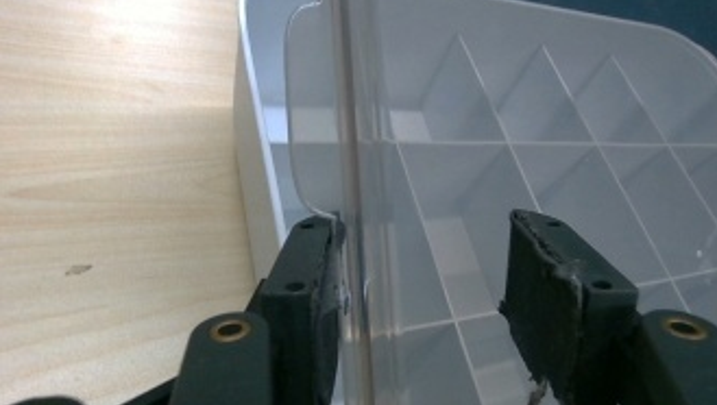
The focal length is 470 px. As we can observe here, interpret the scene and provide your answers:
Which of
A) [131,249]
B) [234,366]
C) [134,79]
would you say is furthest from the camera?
[134,79]

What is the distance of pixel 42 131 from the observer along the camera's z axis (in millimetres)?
217

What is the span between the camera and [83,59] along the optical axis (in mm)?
243

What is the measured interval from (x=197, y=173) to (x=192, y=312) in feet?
0.23

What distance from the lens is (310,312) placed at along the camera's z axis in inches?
2.82

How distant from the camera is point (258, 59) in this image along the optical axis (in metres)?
0.23

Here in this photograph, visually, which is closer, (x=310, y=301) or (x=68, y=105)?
(x=310, y=301)

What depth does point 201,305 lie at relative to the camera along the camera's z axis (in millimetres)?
199

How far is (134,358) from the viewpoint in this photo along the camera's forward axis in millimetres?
182

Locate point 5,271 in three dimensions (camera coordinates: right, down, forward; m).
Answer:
(-0.133, 0.026, 0.183)

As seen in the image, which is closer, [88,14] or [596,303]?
[596,303]

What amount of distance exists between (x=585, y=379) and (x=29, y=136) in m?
0.24

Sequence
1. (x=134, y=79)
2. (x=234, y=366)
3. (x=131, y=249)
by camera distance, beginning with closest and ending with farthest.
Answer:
(x=234, y=366), (x=131, y=249), (x=134, y=79)

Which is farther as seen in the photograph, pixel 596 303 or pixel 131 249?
pixel 131 249

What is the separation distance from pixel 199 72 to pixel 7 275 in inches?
5.27

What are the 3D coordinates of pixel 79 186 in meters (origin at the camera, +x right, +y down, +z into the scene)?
(-0.120, -0.007, 0.209)

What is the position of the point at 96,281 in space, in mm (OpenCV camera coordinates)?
(-103, 32, 192)

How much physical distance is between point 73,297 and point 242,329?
15.1 cm

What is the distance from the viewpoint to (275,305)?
7.2 centimetres

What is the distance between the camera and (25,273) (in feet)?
0.61

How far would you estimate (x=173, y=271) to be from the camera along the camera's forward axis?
20.3 centimetres

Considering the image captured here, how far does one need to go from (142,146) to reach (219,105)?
0.151 feet

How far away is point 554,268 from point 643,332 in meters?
0.02
